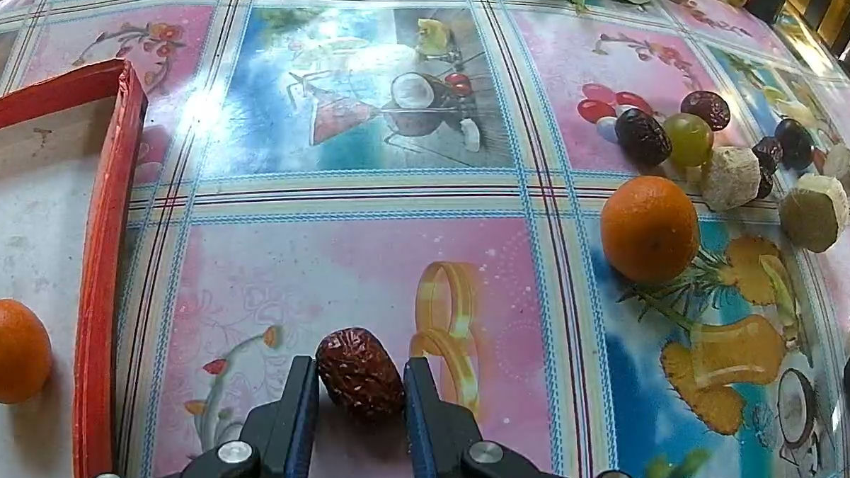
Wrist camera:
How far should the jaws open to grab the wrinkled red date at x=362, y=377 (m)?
0.019 m.
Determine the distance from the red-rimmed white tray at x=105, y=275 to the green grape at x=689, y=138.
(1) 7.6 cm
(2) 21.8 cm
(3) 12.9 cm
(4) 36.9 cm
(2) 21.8 cm
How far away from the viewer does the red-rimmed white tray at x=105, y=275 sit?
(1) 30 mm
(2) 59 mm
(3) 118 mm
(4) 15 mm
(3) 118 mm
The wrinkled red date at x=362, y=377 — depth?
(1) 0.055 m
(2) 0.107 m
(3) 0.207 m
(2) 0.107 m
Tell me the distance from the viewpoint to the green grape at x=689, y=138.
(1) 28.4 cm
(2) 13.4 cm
(2) 13.4 cm
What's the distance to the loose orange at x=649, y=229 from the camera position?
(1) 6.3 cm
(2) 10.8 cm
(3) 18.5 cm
(2) 10.8 cm
